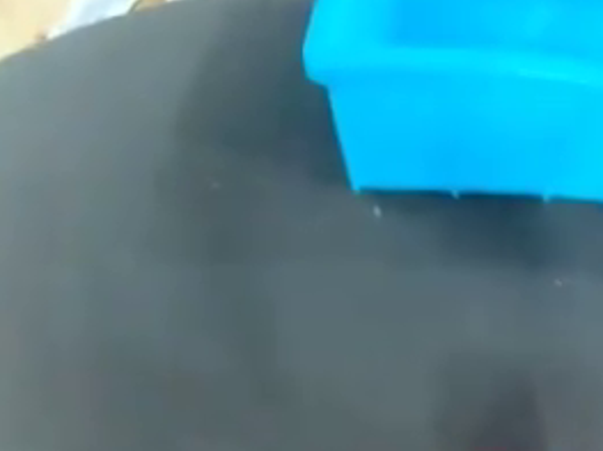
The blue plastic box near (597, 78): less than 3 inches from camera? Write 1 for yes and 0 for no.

0

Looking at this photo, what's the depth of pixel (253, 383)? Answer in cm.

Roughly 15.8 centimeters.

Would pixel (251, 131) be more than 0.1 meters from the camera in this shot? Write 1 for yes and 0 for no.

1

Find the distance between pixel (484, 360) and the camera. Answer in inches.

About 5.6 inches.

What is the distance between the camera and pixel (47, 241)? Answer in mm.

That's 217 millimeters.

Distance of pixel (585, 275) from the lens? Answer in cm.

It's roughly 14.8 centimeters from the lens.

